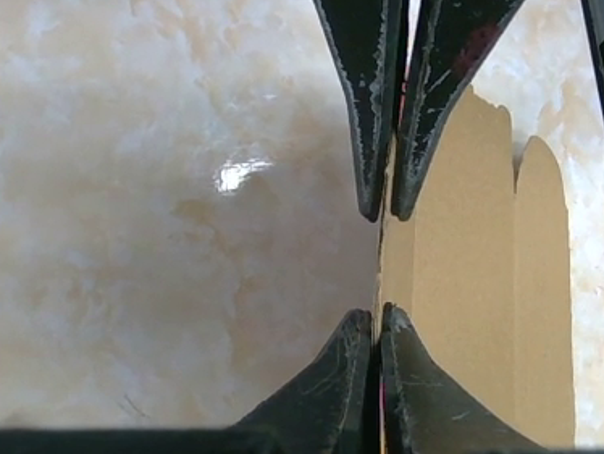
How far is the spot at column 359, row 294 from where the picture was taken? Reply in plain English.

It's roughly 14.6 in from the lens.

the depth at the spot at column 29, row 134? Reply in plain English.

14.5 in.

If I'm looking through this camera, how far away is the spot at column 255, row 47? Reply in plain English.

Around 15.6 in.

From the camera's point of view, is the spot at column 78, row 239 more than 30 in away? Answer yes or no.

no

